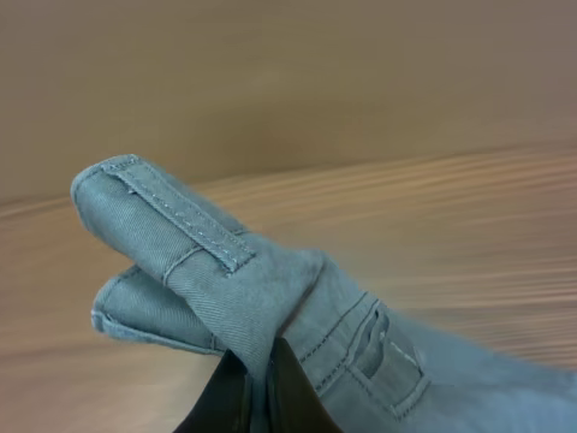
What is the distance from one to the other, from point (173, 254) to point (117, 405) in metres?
0.277

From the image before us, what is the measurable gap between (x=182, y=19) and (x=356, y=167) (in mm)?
227

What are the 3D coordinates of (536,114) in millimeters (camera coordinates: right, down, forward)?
(235, -97, 387)

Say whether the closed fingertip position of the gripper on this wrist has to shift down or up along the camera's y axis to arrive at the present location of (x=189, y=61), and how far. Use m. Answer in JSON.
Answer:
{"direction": "up", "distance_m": 0.150}

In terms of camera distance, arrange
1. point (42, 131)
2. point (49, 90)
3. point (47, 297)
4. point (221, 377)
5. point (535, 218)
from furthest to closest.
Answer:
point (535, 218)
point (47, 297)
point (42, 131)
point (49, 90)
point (221, 377)

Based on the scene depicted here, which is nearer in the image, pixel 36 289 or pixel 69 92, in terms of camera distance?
pixel 69 92

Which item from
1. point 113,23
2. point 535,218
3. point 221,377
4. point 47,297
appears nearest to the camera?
point 221,377

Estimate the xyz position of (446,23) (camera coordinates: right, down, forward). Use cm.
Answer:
(11.4, -14.0, 29.0)

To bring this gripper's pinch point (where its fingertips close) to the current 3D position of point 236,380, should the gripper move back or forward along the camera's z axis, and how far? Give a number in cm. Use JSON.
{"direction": "back", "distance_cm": 2.5}

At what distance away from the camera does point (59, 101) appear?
29.8cm

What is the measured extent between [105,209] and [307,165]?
335 millimetres

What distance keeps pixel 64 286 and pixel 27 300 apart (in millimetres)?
36

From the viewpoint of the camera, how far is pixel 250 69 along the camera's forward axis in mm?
299

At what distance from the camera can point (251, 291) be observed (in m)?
0.093

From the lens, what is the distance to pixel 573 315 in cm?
33.1

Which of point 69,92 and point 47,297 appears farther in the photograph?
point 47,297

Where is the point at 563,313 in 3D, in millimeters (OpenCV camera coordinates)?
(222, 79, 332)

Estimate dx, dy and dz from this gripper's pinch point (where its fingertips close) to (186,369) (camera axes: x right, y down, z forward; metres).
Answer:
(-0.075, 0.091, 0.218)

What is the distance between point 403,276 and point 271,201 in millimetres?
143

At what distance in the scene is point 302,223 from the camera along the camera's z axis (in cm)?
38.2

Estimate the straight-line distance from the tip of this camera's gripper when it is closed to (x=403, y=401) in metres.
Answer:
0.160

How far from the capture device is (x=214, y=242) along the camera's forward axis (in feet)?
0.303

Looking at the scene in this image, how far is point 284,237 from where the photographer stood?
0.373 m

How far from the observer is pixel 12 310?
13.38 inches

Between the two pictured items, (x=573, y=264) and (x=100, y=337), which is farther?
(x=573, y=264)

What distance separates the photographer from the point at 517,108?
1.237 feet

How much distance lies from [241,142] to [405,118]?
0.154m
